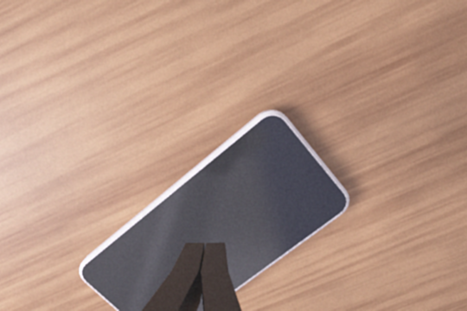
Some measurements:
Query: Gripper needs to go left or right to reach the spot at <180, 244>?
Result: Left, judging by the image.
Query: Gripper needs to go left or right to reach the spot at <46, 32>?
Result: Left, judging by the image.
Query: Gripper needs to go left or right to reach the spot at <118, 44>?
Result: Left, judging by the image.
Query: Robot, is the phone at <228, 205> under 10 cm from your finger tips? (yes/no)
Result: yes
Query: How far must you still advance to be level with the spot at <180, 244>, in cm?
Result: 5.7 cm.
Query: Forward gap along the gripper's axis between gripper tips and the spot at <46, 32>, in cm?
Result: Roughly 6.6 cm ahead of the tips.
